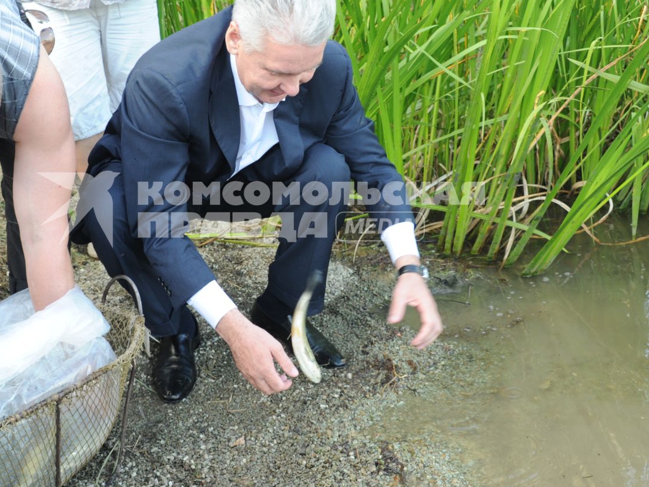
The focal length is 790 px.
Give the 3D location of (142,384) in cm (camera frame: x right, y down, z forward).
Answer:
(-46, 35, 197)

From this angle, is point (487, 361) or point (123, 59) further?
point (123, 59)

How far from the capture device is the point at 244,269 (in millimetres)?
2411

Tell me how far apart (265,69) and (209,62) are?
0.57 ft

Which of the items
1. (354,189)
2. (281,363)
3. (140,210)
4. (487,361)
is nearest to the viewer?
(281,363)

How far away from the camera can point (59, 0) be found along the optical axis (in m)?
2.34

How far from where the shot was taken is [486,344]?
2147mm

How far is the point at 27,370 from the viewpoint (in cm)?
153

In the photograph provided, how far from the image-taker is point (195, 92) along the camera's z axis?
66.9 inches

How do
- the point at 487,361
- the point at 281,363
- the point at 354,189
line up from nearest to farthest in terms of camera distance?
1. the point at 281,363
2. the point at 487,361
3. the point at 354,189

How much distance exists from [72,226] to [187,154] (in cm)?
38

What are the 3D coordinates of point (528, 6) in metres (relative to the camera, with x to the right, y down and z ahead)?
(0.51, -0.60, 2.03)

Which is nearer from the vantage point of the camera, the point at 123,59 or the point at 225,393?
the point at 225,393

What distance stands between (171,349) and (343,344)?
0.46 m

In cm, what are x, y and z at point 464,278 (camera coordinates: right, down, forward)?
(41, 10, 239)

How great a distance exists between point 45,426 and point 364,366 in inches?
33.5

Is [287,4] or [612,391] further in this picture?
[612,391]

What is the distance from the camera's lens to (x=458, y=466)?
1.78m

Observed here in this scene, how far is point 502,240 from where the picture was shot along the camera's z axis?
254 cm

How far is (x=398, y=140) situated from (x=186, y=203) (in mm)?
635

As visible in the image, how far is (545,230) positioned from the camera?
2.59 meters

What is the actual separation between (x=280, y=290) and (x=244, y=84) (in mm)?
563

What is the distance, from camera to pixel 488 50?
2066 millimetres
